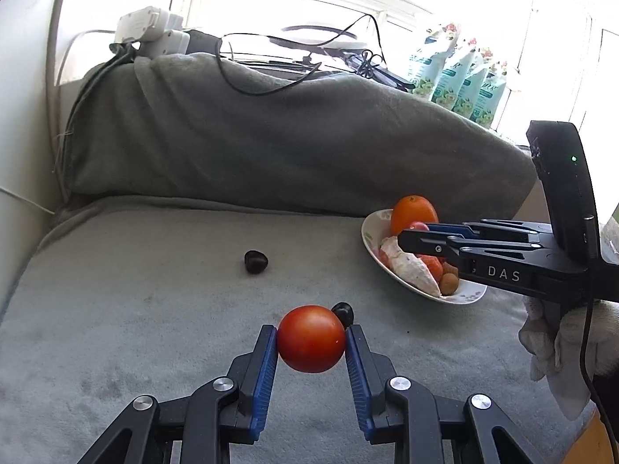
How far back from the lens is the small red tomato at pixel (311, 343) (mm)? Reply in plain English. Roughly 102 mm.
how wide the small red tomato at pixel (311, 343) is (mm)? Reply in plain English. 28 mm, roughly.
